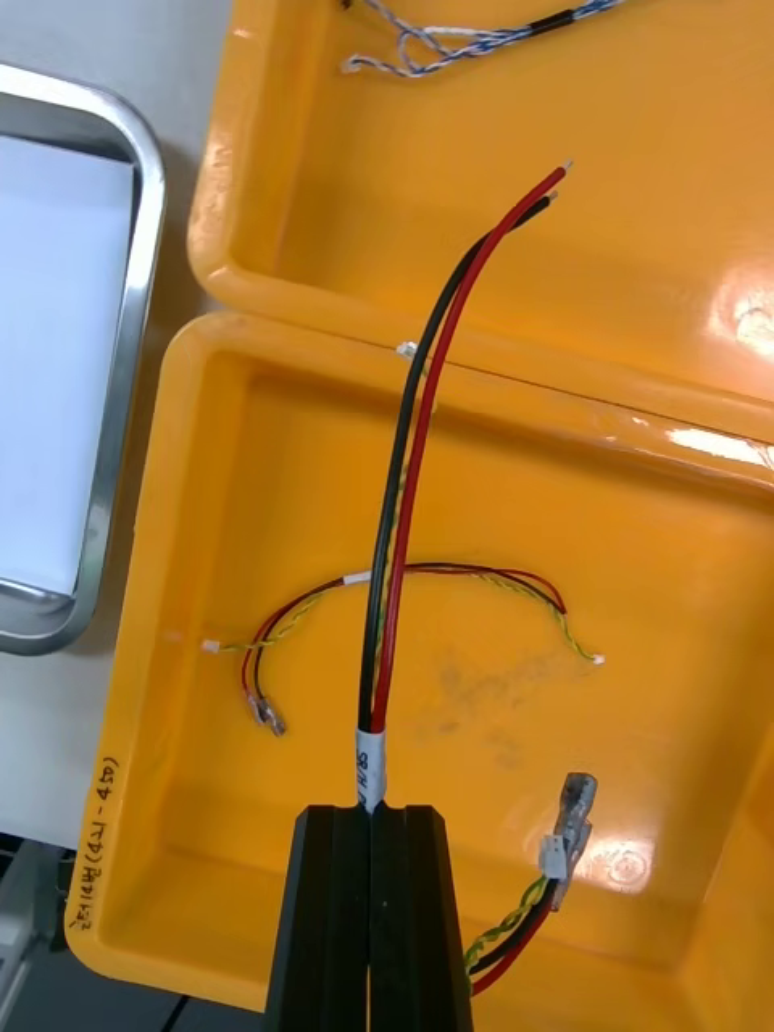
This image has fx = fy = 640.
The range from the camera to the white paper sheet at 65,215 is 0.296 m.
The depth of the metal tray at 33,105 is 0.269 m.
